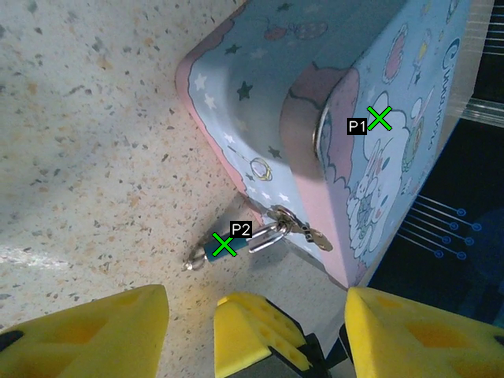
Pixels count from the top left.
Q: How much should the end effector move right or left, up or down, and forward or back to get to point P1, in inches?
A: 1.9 inches right, 1.7 inches up, 2.1 inches forward.
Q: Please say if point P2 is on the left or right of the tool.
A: Left.
